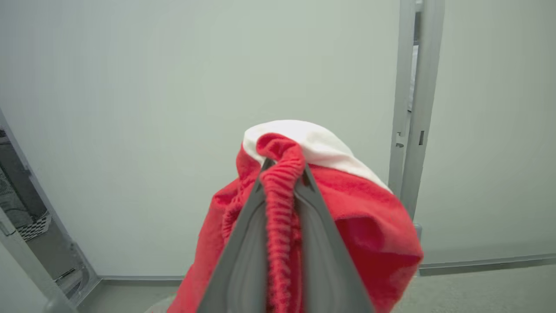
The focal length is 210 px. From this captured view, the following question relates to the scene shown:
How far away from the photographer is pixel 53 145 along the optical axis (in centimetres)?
55.0

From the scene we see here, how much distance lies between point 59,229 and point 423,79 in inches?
42.80

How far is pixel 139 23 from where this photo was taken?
433 mm

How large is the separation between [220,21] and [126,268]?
82.8 centimetres

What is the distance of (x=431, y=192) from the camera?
0.518 meters

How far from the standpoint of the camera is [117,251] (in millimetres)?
673

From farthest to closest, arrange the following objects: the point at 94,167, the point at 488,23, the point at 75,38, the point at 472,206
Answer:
the point at 94,167 → the point at 472,206 → the point at 75,38 → the point at 488,23

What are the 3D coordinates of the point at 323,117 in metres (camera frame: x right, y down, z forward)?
(0.101, -0.071, 0.474)

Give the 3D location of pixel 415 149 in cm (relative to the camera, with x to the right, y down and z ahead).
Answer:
(31.6, 0.1, 48.4)

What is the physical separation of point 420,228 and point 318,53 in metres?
0.526

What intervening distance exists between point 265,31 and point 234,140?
24.4 centimetres

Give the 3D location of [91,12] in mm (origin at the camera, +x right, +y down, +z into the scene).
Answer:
(-401, -293, 429)

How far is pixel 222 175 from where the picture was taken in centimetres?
54.5

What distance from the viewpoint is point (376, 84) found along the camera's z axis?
1.451ft

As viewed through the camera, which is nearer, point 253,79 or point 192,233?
point 253,79

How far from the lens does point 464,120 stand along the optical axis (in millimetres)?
450

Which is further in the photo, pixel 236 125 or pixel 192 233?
pixel 192 233

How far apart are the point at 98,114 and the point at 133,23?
239mm

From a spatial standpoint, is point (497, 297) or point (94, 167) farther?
point (94, 167)

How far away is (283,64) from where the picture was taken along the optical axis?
442 millimetres

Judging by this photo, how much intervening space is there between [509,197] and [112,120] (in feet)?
3.316

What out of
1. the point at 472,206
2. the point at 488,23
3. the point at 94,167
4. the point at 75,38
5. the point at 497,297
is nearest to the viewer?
the point at 497,297

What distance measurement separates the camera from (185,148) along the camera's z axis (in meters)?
0.525
